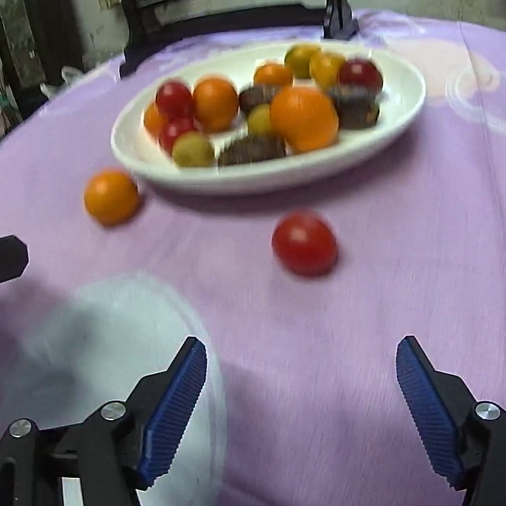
Give your best guess for how wide the red tomato seen at (x=305, y=244) is. Use centimetres.
Answer:
2.7 cm
Estimate depth: the white plate. Use centimetres.
Answer:
22.2 cm
How far is the white plate seen at (x=126, y=153) to the red tomato seen at (x=305, y=244), in centimetres?
Answer:
15.9 cm
